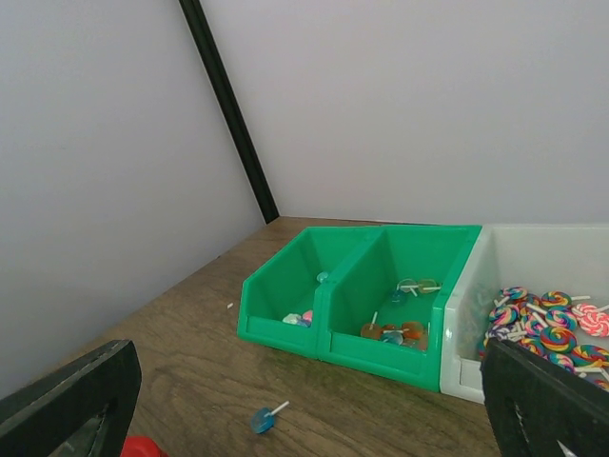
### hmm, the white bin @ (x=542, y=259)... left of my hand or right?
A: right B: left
A

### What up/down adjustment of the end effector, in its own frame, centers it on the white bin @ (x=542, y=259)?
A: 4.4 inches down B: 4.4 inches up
A

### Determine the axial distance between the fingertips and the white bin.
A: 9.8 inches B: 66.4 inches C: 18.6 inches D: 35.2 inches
A

